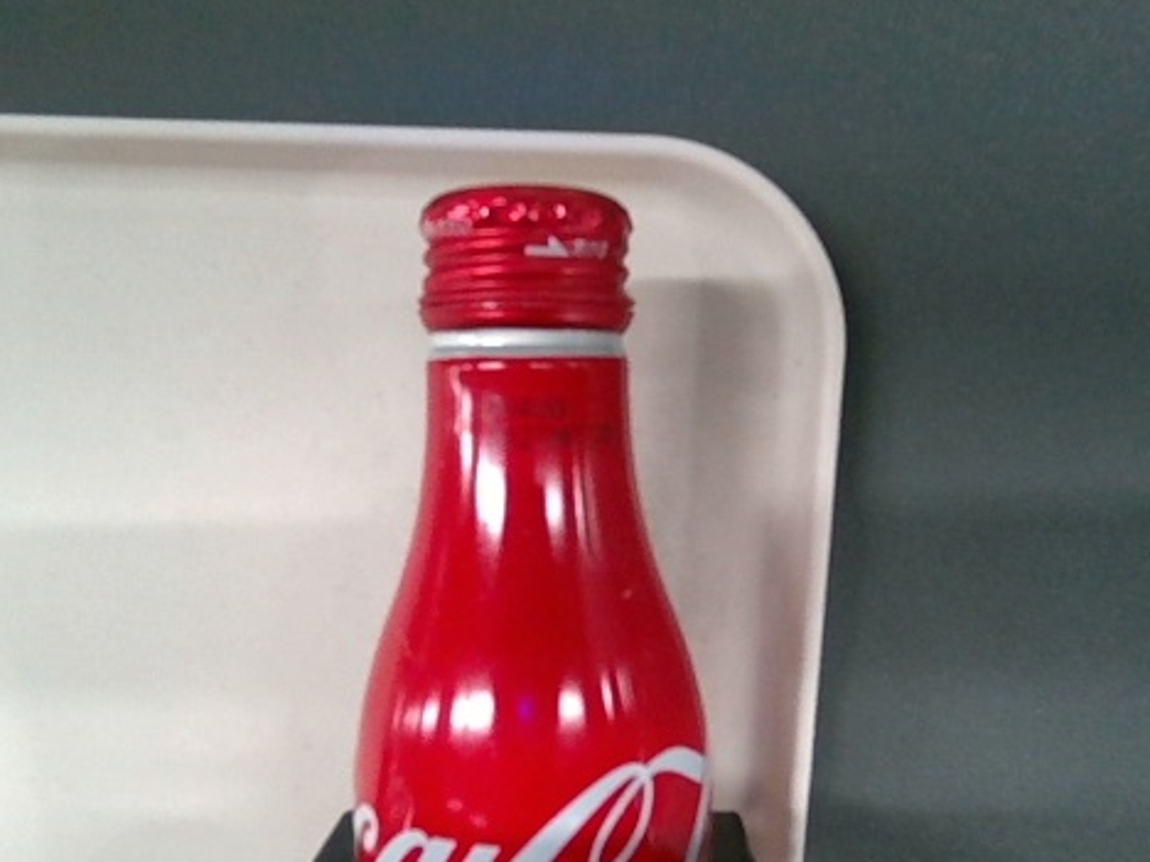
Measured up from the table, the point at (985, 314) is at 0 inches.
